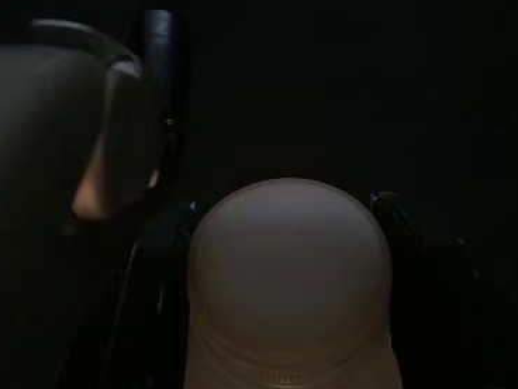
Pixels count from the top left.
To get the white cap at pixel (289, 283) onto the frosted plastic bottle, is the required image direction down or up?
down
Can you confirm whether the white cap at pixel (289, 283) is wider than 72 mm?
no
